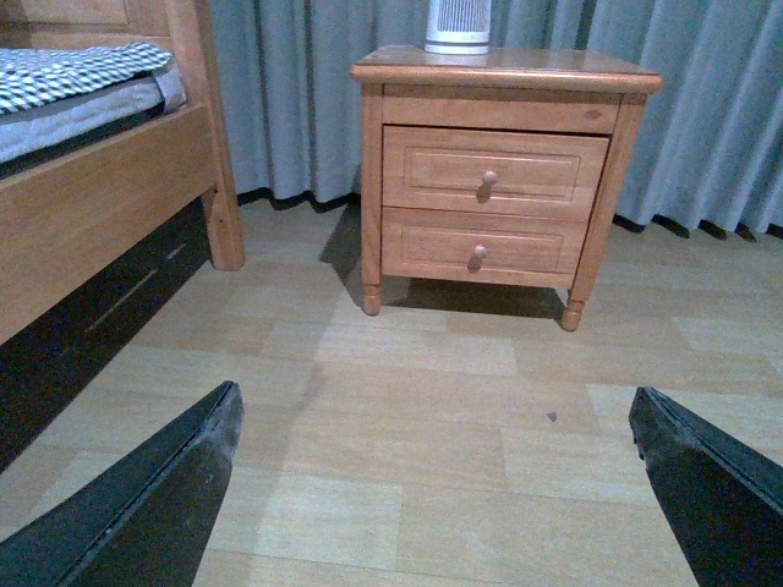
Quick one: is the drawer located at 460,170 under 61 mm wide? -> no
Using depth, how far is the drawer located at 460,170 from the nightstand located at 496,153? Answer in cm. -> 6.4 cm
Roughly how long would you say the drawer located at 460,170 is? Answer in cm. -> 35.9 cm
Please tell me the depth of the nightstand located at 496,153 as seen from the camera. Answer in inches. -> 31.8 in
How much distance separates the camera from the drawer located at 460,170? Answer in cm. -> 82.7 cm
